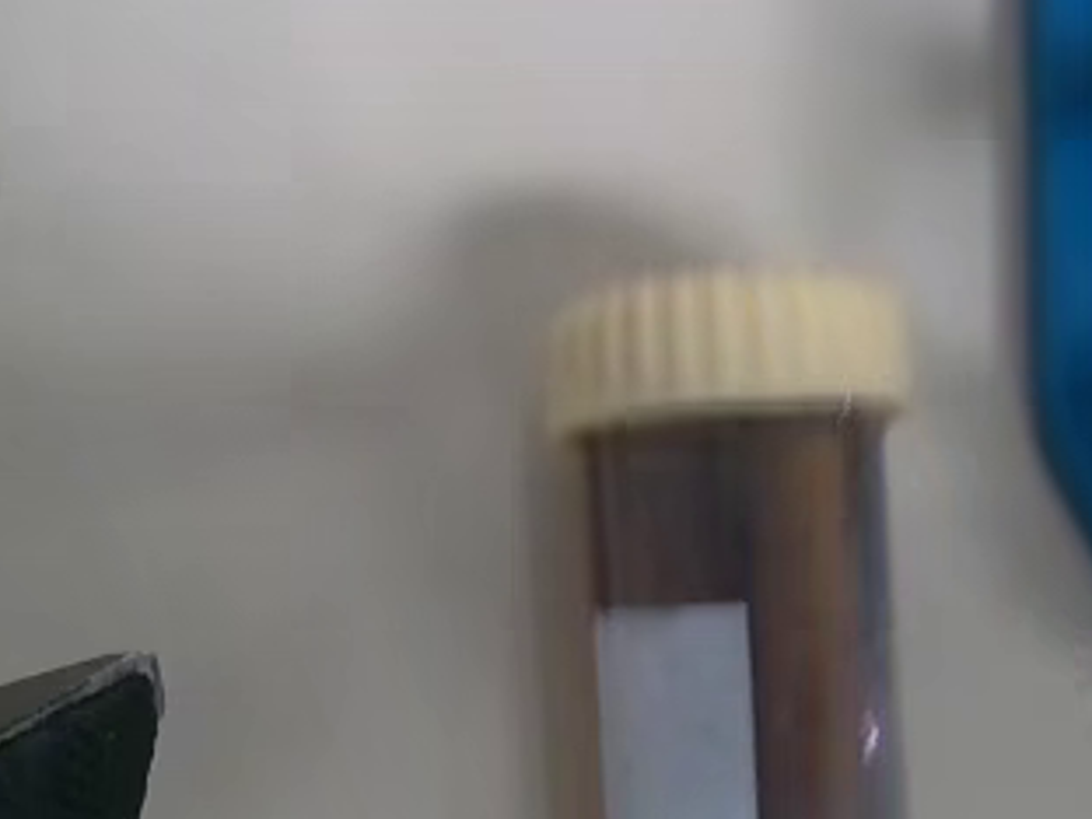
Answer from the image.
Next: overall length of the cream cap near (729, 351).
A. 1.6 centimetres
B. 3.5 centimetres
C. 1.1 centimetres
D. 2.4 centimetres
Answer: B. 3.5 centimetres
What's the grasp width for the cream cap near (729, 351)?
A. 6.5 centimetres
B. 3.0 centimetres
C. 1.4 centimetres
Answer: C. 1.4 centimetres
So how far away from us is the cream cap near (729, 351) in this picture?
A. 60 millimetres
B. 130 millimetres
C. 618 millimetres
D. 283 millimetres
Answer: B. 130 millimetres
